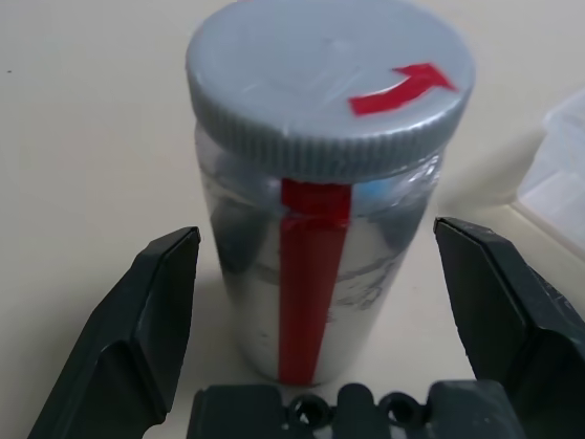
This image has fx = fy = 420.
The estimated depth of the spot at pixel column 483, row 422 from the camera is 0.059 metres.
The distance from the camera to the spot at pixel column 133, row 398 is 0.077 metres.
From the viewpoint of this photo, the spot at pixel column 485, row 304 is 0.093 metres away.
The camera sees the spot at pixel column 454, row 281 at a depth of 0.111 metres.
The vector from the spot at pixel column 435, row 266 to the spot at pixel column 454, row 281 has a length of 0.077 metres.
Behind the spot at pixel column 81, row 397, at a greater camera distance, sits the spot at pixel column 435, row 266, by 0.124 metres.
